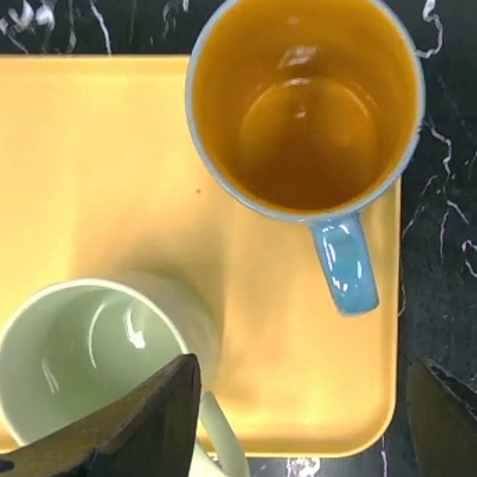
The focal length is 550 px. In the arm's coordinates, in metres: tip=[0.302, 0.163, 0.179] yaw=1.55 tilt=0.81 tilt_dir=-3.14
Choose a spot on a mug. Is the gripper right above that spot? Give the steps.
Mug: at (305, 79)
Spot straight below the gripper: (313, 313)
Offset right in the image ≈ -0.003 m
Offset up in the image ≈ 0.127 m
Image right, in the arm's axes = (cos(yaw), sin(yaw)) = (cos(1.55), sin(1.55)) = (0.021, 1.000)
Image up, in the arm's axes = (-sin(yaw), cos(yaw)) = (-1.000, 0.021)
Move = offset right × image right + offset up × image up = -0.003 × (0.021, 1.000) + 0.127 × (-1.000, 0.021) = (-0.127, 0.000) m
New position = tip + move = (0.302, 0.163) + (-0.127, 0.000) = (0.175, 0.163) m
Length of the move = √((-0.127)² + 0.000²) = 0.127 m
Lined up (within 0.02 m)? 0.127 ≥ 0.02, so no
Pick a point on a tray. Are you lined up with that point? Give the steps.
Tray: at (17, 174)
Spot straight below the gripper: (313, 313)
Offset right in the image ≈ -0.166 m
Offset up in the image ≈ 0.081 m
Image right, in the arm's axes = (cos(yaw), sin(yaw)) = (cos(1.55), sin(1.55)) = (0.021, 1.000)
Image up, in the arm's axes = (-sin(yaw), cos(yaw)) = (-1.000, 0.021)
Move = offset right × image right + offset up × image up = -0.166 × (0.021, 1.000) + 0.081 × (-1.000, 0.021) = (-0.084, -0.164) m
New position = tip + move = (0.302, 0.163) + (-0.084, -0.164) = (0.218, -0.001) m
Length of the move = √((-0.084)² + (-0.164)²) = 0.184 m
Lined up (within 0.02 m)? 0.184 ≥ 0.02, so no
